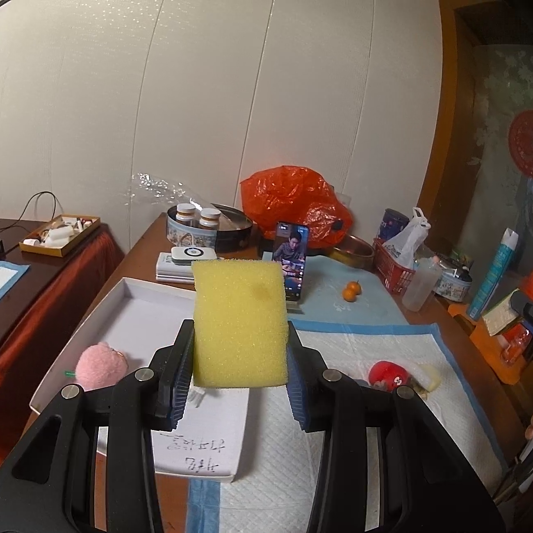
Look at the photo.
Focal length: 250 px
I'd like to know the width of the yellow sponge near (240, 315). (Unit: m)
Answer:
0.039 meters.
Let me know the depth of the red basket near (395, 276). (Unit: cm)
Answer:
63.0 centimeters.
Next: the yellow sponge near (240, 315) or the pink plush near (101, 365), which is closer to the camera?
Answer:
The yellow sponge.
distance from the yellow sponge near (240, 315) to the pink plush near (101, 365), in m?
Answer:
0.260 meters.
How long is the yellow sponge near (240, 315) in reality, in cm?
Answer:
5.5 centimeters.
